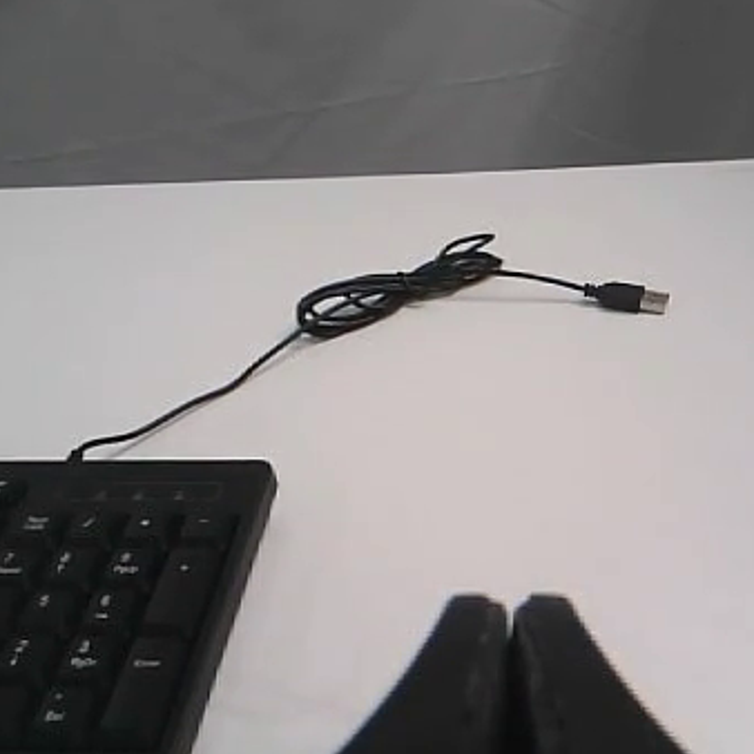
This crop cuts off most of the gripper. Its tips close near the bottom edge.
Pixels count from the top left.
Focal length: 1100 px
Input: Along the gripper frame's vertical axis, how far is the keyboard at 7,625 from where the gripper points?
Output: 3.6 inches down
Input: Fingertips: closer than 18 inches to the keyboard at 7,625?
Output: Yes
